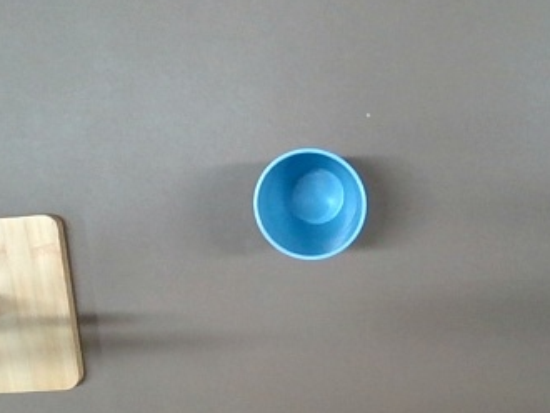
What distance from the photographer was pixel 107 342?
0.585m

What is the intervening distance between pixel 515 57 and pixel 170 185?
309mm

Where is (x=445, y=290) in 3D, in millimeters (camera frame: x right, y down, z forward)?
(149, 74, 553)

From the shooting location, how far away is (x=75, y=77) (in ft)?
1.873

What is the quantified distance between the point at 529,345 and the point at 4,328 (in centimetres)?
46.8

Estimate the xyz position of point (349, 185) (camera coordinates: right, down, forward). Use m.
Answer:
(0.060, -0.016, 0.522)

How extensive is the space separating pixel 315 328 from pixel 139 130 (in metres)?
0.230

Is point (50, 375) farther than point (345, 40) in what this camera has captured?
Yes

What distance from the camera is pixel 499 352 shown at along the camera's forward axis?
1.811ft

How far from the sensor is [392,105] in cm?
54.7

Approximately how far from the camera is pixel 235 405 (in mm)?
579

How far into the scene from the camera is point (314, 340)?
567 mm

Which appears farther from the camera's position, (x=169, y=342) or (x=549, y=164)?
(x=169, y=342)

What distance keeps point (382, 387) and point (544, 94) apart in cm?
28.7

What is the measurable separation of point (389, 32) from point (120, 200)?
0.883 feet

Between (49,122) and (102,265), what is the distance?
13.2 cm

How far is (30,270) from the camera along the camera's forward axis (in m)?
0.576

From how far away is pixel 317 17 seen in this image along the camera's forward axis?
1.797 feet

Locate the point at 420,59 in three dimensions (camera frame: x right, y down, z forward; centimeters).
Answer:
(12.1, -12.1, 54.2)

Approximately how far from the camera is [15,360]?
584 millimetres
